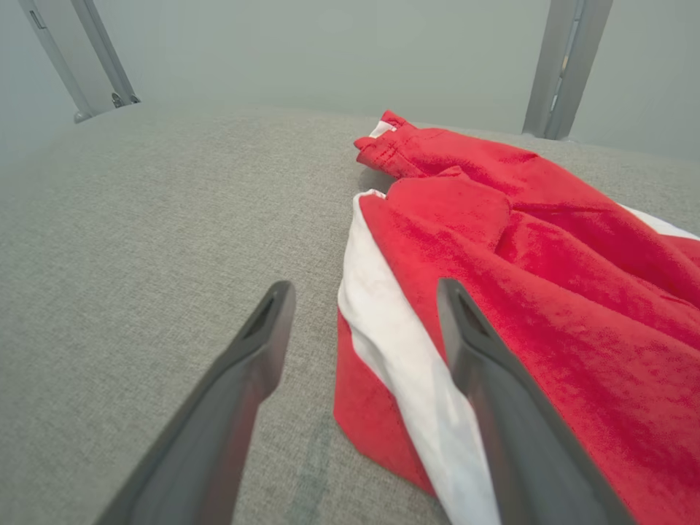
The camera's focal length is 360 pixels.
* **distance from the surface at x=287, y=445 to the surface at x=106, y=258 (m):** 0.188
* **more remote of the surface at x=106, y=258 and the surface at x=11, y=168:** surface at x=11, y=168
* **the surface at x=255, y=370 / the surface at x=14, y=191 distance (m):** 0.413
